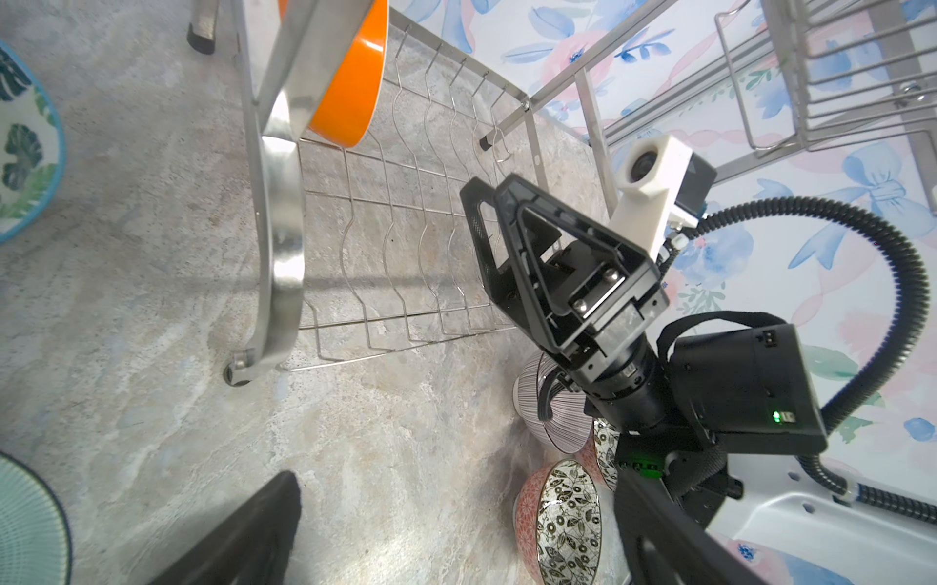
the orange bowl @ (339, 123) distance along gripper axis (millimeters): 162
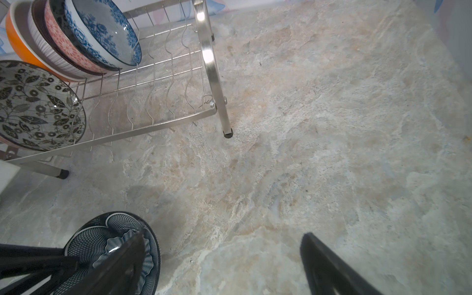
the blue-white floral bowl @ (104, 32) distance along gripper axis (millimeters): 273
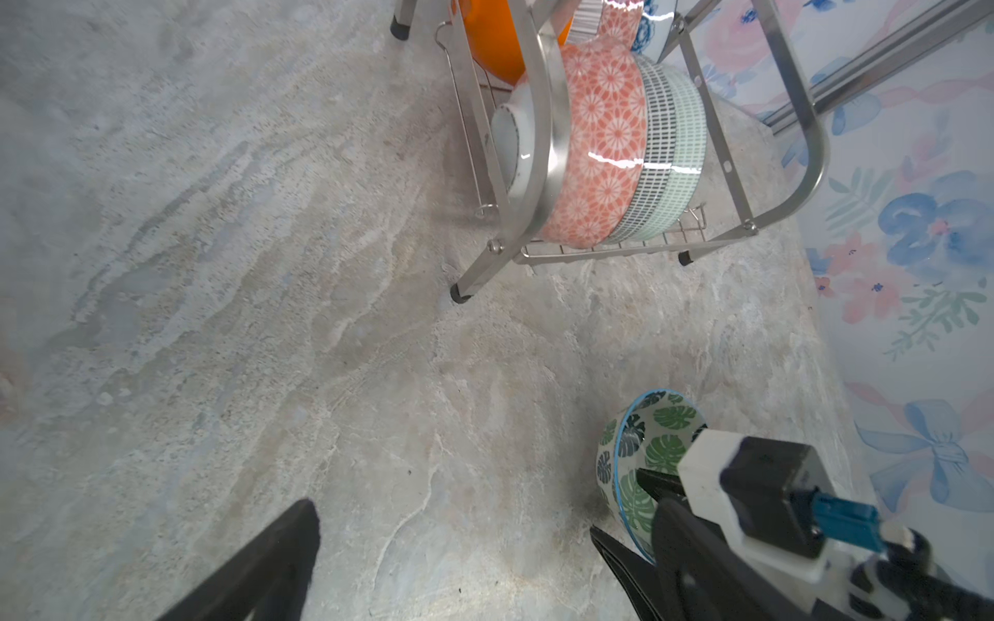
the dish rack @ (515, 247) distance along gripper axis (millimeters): 131
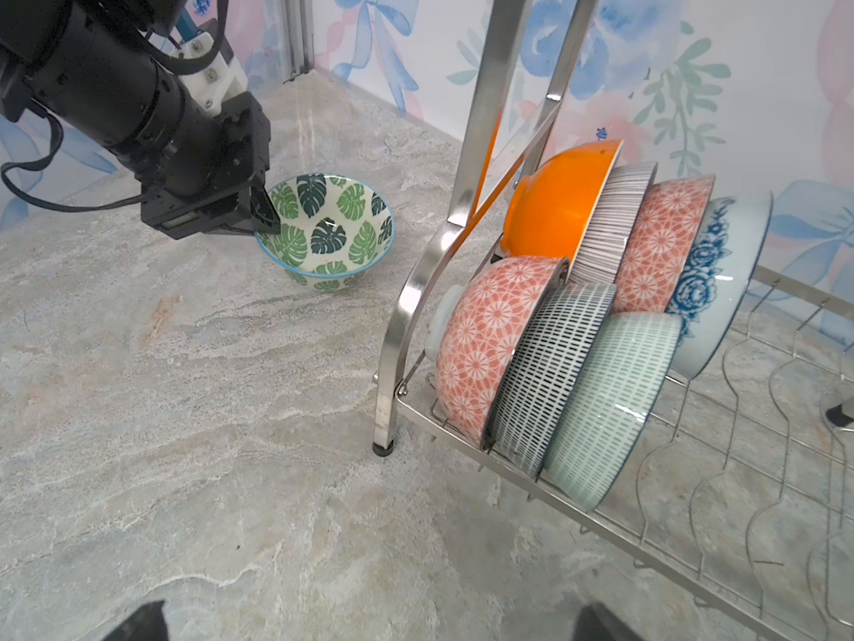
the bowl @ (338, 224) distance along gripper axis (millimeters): 387
